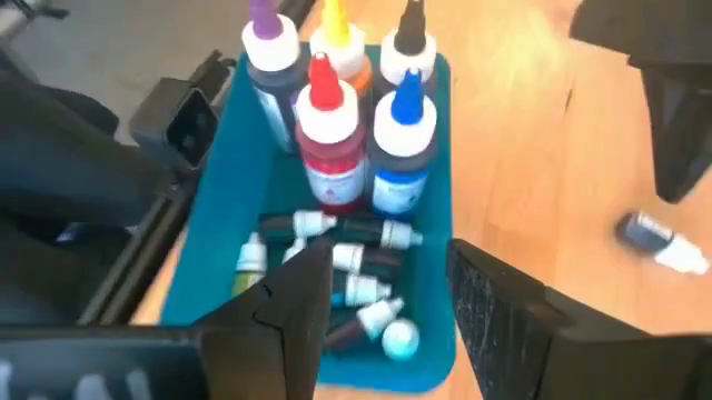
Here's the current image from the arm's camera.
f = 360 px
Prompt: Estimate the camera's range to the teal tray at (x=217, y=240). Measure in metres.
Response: In this image, the depth of the teal tray at (x=217, y=240) is roughly 0.187 metres.

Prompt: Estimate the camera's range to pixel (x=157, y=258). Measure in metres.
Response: In this image, the depth of pixel (x=157, y=258) is roughly 0.235 metres.

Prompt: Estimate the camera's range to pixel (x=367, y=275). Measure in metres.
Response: In this image, the depth of pixel (x=367, y=275) is roughly 0.204 metres.

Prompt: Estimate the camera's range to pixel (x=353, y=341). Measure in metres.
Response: In this image, the depth of pixel (x=353, y=341) is roughly 0.192 metres.

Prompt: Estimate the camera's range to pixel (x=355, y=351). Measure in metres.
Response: In this image, the depth of pixel (x=355, y=351) is roughly 0.196 metres.

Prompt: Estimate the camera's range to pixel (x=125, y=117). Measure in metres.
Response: In this image, the depth of pixel (x=125, y=117) is roughly 1.354 metres.

